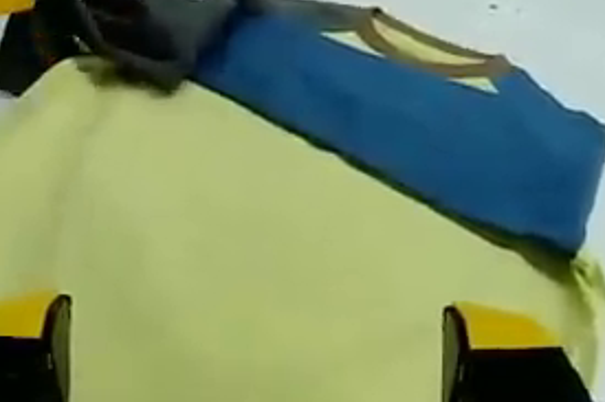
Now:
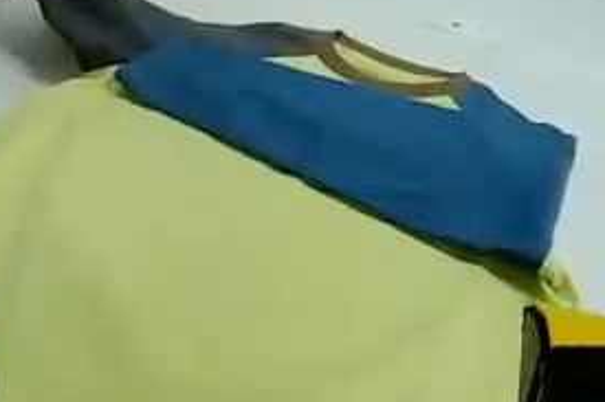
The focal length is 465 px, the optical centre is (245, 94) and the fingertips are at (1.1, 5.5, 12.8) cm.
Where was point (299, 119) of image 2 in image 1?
[337, 95]
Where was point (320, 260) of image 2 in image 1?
[356, 239]
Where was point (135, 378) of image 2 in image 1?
[168, 359]
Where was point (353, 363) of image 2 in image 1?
[386, 347]
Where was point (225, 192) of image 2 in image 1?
[263, 167]
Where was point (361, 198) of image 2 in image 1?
[399, 178]
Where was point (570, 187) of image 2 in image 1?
out of view
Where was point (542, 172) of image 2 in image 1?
[577, 160]
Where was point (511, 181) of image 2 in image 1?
[547, 167]
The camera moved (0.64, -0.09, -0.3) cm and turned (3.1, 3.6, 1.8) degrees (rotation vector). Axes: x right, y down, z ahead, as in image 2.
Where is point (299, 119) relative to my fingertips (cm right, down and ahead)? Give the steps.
Same point in image 1: (337, 95)
Lens distortion: small
With the camera's turn undone = (337, 95) rotated by (-3.1, -3.6, -1.8) degrees = (307, 118)
Disparity in x = 307 − 299 = 8 px, too small to triangulate
Depth ≈ 30.2 cm
Right of the camera = (x − centre x) × depth / focal length = (299 − 245) × 30.2 / 465 = 3.5 cm
Down from the camera = (y − centre y) × depth / focal length = (119 − 94) × 30.2 / 465 = 1.6 cm
From the fingertips = (right, down, depth) − fingertips = (3.5, 1.6, 30.2) − (1.1, 5.5, 12.8) = (2.4, -3.9, 17.4) cm
Is that point where the fingertips would close? no
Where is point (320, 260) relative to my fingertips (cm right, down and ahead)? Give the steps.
Same point in image 1: (356, 239)
Lens distortion: too large to triangulate
Depth ≈ 21.0 cm
Right of the camera ≈ 3.6 cm
Down from the camera ≈ 7.9 cm
From the fingertips = (right, down, depth) − fingertips = (3.6, 7.9, 21.0) − (1.1, 5.5, 12.8) = (2.5, 2.4, 8.2) cm
Is that point where the fingertips would close? no
